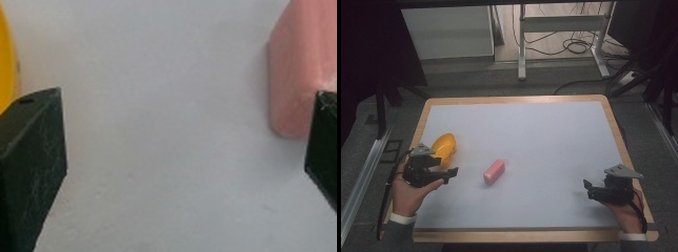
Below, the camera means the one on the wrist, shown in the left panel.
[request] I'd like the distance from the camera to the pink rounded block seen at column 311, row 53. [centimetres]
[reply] It's 20.3 cm away.
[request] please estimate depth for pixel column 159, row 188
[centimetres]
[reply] Pixel column 159, row 188 sits about 21.4 cm away.
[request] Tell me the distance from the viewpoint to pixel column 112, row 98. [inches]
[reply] It's 9.2 in away.
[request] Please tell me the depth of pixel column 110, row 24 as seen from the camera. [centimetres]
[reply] Maybe 25.9 cm.
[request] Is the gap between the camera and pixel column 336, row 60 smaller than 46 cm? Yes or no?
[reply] Yes
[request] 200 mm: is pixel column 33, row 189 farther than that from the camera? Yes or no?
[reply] No
